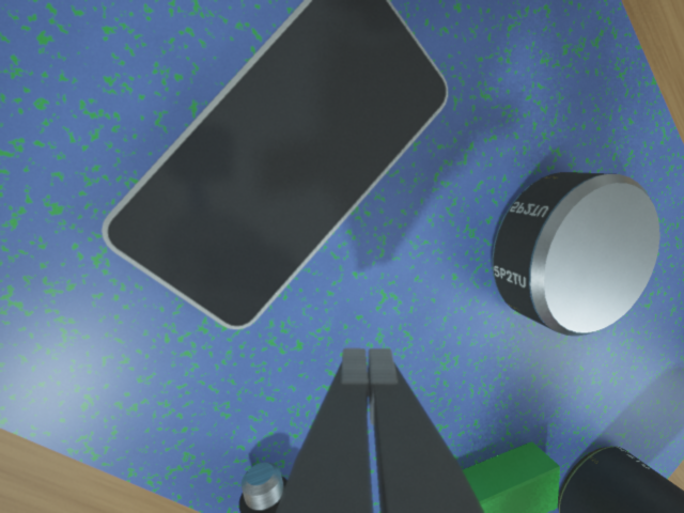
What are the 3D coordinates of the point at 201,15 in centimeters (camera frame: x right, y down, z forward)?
(-5.2, -8.9, 14.1)

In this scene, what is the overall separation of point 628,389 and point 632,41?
235 millimetres

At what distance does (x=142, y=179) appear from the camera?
141 millimetres

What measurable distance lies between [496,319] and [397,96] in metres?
0.138

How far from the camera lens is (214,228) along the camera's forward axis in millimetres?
152

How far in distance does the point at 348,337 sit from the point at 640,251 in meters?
0.158

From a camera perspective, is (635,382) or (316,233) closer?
(316,233)

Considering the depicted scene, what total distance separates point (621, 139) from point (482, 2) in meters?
0.119

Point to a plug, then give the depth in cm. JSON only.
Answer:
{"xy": [262, 488], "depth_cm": 17.4}

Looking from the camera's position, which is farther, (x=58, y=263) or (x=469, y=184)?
(x=469, y=184)

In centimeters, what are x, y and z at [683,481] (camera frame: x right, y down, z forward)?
(30.8, 20.3, 34.5)

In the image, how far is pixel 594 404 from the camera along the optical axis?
0.274 meters

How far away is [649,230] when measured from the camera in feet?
0.645

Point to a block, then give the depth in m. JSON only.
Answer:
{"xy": [516, 481], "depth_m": 0.232}

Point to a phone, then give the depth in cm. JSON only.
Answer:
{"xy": [279, 158], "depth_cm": 15.4}

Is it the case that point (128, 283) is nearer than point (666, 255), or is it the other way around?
point (128, 283)

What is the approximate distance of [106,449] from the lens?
0.168 metres

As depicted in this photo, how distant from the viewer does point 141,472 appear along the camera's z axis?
6.91 inches

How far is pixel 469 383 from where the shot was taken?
0.229 m

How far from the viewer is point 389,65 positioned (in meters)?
0.160

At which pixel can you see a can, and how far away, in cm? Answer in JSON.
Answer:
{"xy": [576, 250], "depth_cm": 18.3}
